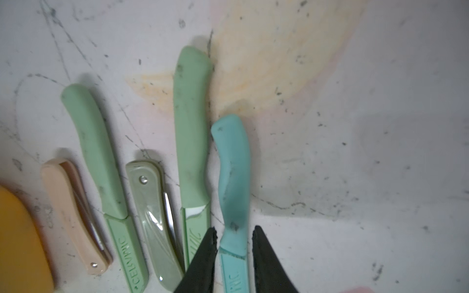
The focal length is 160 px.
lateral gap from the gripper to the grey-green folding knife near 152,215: 54mm left
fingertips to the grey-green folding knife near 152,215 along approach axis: 16mm
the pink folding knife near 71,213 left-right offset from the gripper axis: 122mm left
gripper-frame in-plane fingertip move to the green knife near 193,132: 22mm left and 53mm up
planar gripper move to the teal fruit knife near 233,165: 0mm right and 39mm up
